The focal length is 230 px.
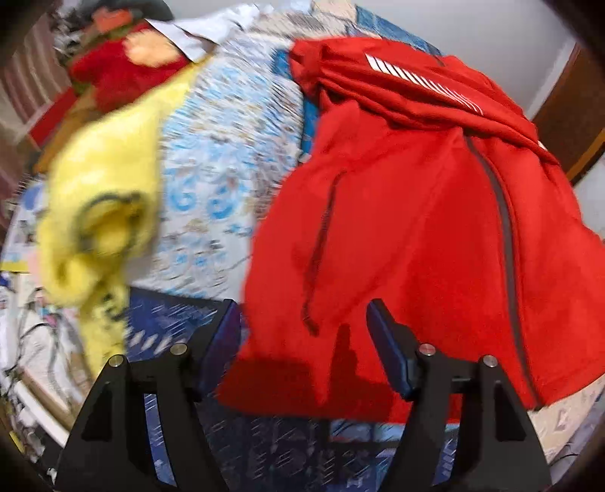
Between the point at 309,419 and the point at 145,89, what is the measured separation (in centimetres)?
45.6

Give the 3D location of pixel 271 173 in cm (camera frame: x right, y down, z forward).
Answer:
(-2.4, -5.3, 16.8)

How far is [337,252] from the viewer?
16.8 centimetres

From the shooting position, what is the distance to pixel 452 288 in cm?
14.6

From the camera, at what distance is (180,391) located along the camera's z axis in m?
0.052

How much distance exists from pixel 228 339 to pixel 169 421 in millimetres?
48

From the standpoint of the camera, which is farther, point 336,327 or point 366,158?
point 366,158

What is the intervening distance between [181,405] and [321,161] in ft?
0.648

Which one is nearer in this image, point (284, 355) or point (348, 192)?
point (284, 355)

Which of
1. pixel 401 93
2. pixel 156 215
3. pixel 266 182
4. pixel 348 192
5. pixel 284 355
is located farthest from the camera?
pixel 401 93

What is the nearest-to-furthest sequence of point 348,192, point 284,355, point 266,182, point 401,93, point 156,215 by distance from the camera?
point 156,215
point 284,355
point 266,182
point 348,192
point 401,93

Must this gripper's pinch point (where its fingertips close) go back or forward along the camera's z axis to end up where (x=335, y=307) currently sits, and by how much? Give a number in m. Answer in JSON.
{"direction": "forward", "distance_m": 0.026}

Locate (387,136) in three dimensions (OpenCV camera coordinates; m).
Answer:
(0.097, -0.124, 0.234)

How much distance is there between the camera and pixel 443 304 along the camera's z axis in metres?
0.145

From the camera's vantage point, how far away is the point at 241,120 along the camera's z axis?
15.8 centimetres

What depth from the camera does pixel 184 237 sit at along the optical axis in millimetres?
135

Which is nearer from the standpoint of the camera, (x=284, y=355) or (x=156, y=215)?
(x=156, y=215)

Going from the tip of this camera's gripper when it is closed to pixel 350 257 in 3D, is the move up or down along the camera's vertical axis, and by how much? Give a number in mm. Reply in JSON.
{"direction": "up", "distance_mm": 25}

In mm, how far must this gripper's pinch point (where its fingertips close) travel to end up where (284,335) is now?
34

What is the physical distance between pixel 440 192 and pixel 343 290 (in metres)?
0.128

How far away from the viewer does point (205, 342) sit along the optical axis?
0.074 meters

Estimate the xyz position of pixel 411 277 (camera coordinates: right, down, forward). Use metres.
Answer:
(0.082, 0.026, 0.163)

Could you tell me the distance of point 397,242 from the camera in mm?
173

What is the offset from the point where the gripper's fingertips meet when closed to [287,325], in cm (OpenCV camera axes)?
(-1.1, 2.0, 1.9)

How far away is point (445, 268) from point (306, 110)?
20.1 cm

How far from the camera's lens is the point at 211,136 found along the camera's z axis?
0.471 feet

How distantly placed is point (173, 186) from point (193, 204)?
1.8 centimetres
